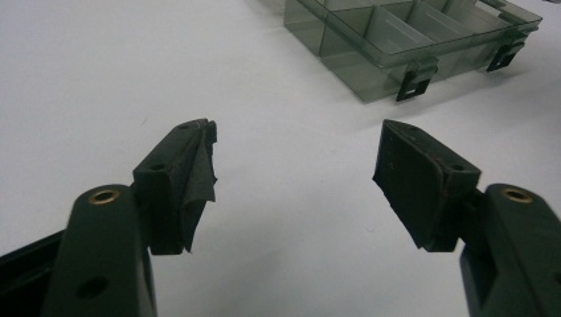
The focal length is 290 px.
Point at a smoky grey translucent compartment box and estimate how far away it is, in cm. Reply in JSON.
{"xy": [394, 41], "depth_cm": 22.3}
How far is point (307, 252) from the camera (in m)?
0.138
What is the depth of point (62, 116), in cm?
17.1
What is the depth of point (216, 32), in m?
0.253
